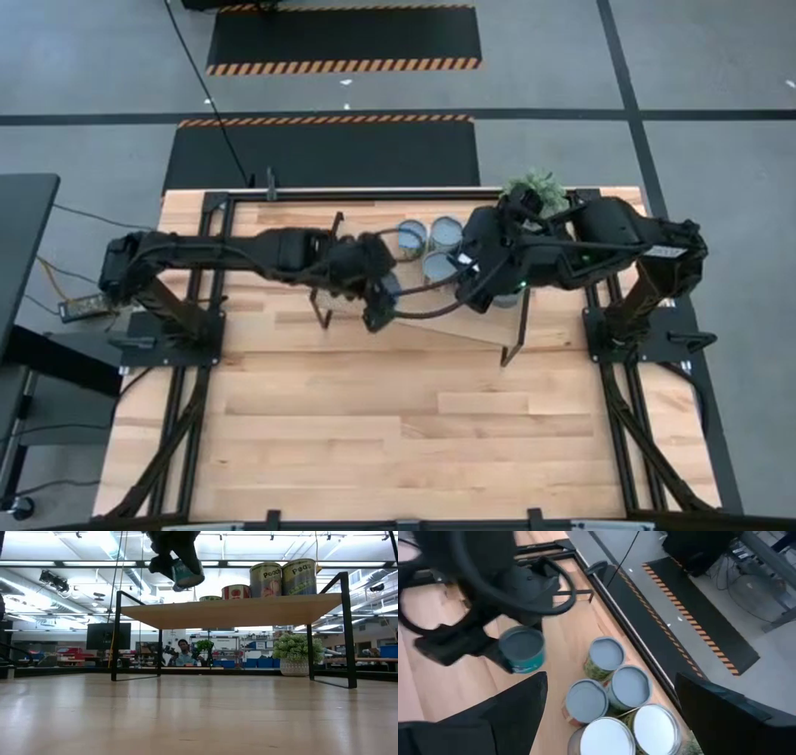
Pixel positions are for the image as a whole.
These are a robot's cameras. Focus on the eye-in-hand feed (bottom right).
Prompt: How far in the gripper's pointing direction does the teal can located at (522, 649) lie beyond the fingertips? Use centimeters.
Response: 16.3 centimeters.

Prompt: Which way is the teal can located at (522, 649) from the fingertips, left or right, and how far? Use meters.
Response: Left by 0.112 meters.

